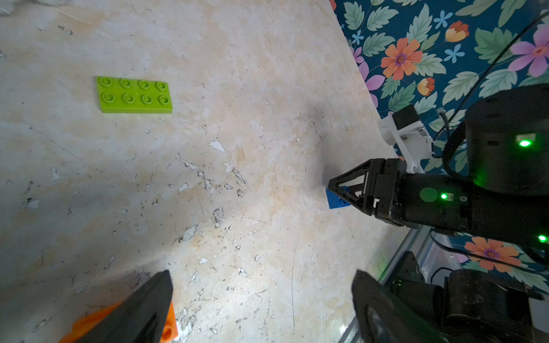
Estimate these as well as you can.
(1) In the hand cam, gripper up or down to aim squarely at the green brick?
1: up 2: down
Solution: 1
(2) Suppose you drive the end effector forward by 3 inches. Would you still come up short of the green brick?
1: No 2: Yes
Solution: 2
